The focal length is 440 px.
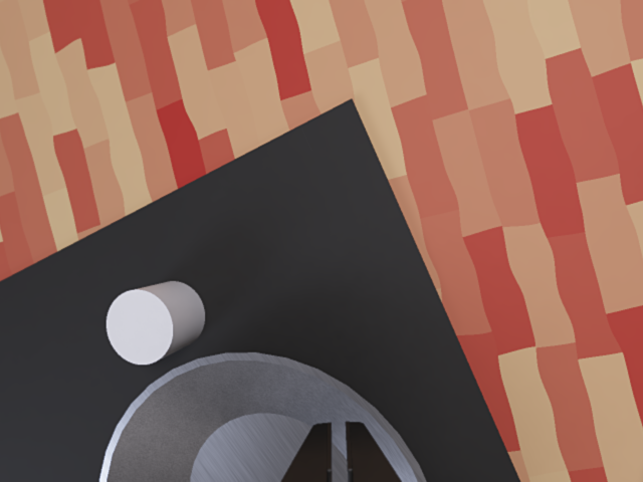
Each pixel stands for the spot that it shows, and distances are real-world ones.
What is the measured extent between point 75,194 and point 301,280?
0.117 meters

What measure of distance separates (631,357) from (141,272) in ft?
0.660

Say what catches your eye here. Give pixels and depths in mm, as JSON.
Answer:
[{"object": "cap", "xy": [155, 321], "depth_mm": 175}]

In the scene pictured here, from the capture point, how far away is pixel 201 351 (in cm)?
19.7

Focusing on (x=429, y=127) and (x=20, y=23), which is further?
(x=20, y=23)

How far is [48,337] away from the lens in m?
0.219

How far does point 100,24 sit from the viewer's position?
0.669 feet

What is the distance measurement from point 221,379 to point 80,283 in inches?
3.46

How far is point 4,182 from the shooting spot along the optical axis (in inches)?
8.78

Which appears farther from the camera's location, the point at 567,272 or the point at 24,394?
the point at 24,394

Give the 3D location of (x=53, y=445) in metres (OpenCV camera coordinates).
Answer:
(-0.129, 0.099, 0.221)

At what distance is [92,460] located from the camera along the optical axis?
216 mm

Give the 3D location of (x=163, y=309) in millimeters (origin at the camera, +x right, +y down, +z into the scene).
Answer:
(-61, 26, 174)

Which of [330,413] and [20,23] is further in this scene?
[20,23]

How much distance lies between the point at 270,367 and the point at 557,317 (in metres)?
0.108

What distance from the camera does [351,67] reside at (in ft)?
0.573

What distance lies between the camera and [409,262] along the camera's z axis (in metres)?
0.171

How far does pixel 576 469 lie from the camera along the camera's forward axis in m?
0.160
